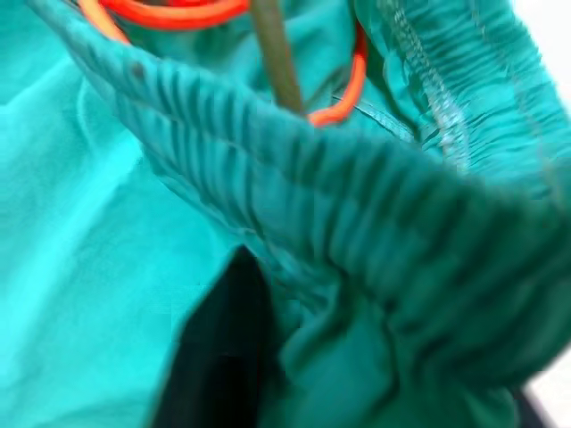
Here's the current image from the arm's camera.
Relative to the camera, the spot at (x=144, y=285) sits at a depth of 9 centimeters.
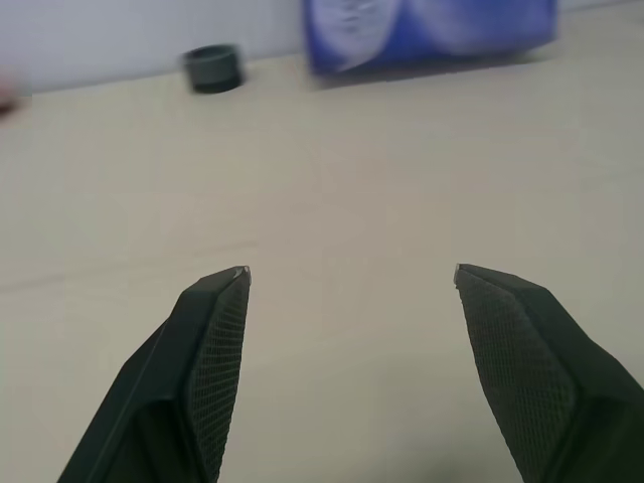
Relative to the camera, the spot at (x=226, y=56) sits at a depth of 43 centimeters.
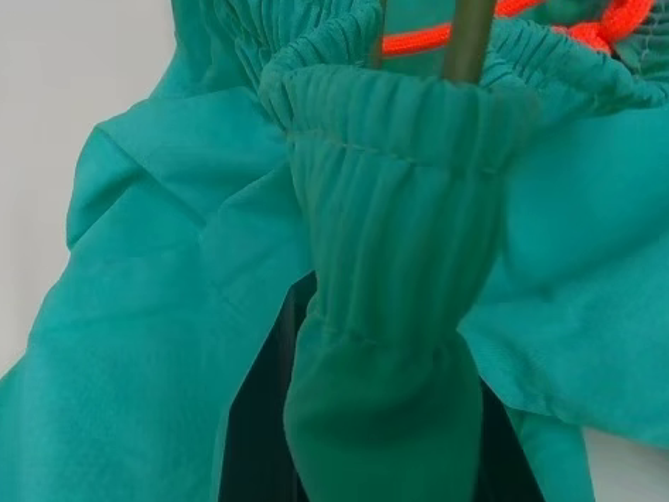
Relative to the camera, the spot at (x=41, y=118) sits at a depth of 22 centimeters.
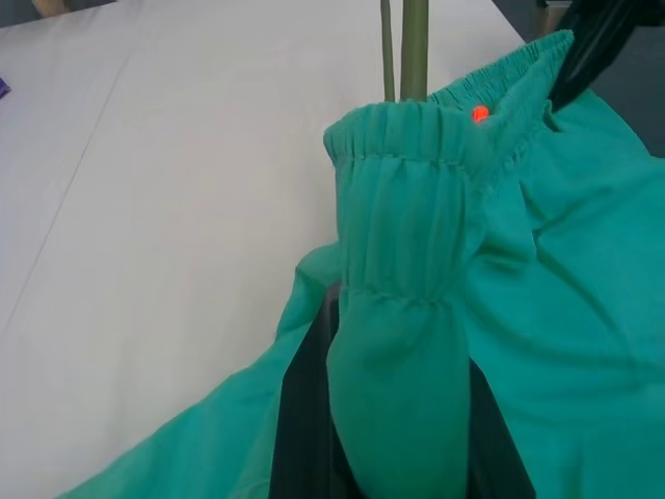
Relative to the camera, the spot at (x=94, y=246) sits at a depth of 28 centimeters.
